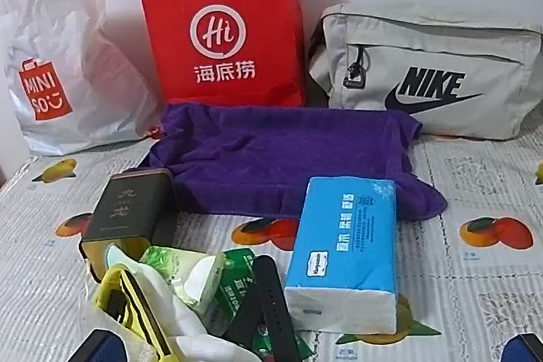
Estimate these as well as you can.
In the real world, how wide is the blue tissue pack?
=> 8.5 cm
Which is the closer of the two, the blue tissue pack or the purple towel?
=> the blue tissue pack
